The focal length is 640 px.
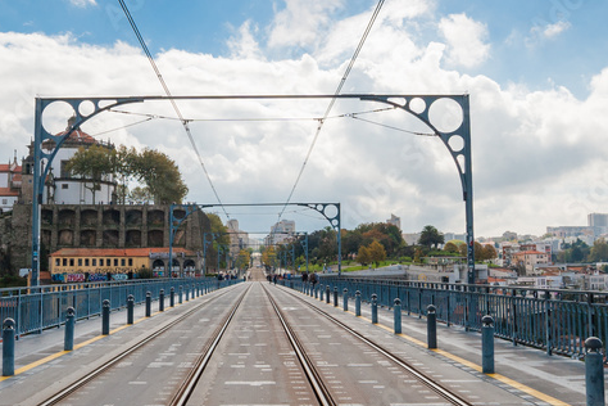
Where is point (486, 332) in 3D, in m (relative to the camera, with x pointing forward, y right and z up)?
(10.81, 2.97, -2.15)

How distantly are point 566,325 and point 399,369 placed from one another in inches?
148

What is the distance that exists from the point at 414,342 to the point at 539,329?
113 inches

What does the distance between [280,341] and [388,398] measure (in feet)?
26.6

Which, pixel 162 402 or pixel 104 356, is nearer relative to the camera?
pixel 162 402

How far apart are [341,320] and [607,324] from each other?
1285cm

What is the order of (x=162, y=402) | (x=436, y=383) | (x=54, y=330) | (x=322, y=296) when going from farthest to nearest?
(x=322, y=296), (x=54, y=330), (x=436, y=383), (x=162, y=402)

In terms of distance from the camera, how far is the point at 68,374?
1043 centimetres

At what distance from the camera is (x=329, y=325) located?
70.0 feet

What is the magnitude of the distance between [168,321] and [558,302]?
13.9 metres

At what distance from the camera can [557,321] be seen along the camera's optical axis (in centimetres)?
1319

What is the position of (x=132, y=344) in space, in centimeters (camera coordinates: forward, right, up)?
(1488, -408, -339)

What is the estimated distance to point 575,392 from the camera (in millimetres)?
9116

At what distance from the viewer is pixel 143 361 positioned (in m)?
12.2

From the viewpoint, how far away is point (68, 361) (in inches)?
471

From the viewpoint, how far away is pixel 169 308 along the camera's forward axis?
31144mm

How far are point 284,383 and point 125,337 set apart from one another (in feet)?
26.5

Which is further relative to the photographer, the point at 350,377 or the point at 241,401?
the point at 350,377

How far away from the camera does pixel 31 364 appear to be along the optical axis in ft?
37.6

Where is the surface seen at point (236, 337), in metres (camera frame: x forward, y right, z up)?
(17.58, -1.90, -3.74)

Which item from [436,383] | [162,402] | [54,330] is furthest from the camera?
[54,330]

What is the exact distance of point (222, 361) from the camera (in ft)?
41.0
